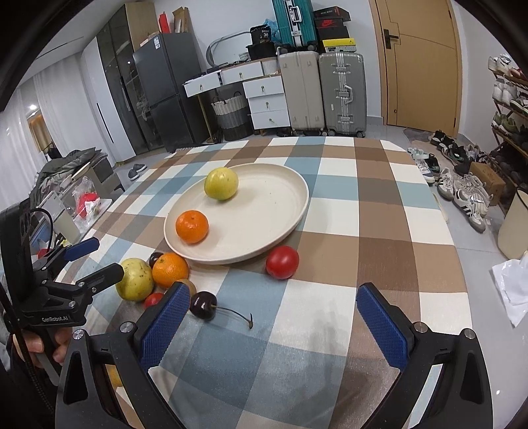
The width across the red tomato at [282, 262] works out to 2.9 cm.
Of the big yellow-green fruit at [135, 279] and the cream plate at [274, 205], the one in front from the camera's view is the big yellow-green fruit.
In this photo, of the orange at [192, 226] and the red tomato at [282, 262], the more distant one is the orange.
